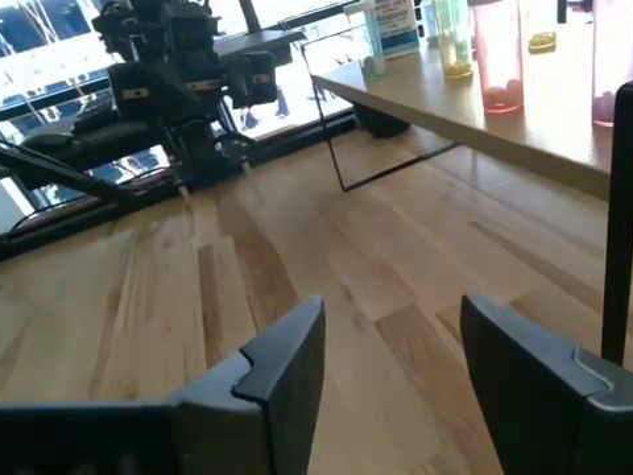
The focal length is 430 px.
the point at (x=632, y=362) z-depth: 238 millimetres
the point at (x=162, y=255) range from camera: 547 millimetres
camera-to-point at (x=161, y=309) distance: 444 millimetres
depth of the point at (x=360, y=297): 365 millimetres
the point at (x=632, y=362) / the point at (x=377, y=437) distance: 160 millimetres
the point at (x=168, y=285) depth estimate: 479 millimetres
